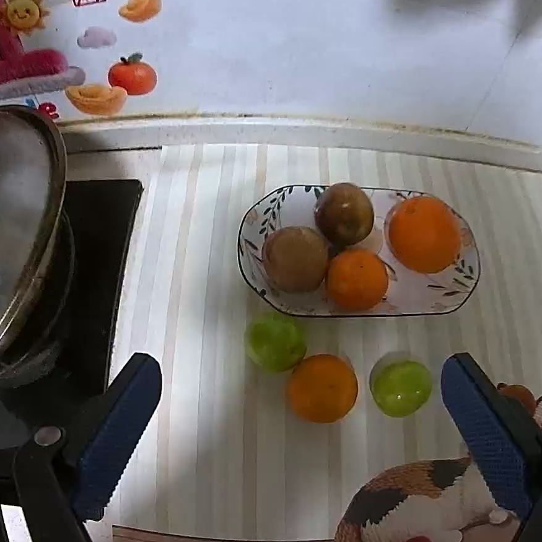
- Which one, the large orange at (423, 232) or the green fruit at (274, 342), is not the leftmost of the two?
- the large orange
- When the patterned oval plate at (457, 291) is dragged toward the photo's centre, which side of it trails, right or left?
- right
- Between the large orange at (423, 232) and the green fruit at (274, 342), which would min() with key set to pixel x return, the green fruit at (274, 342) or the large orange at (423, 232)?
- the green fruit
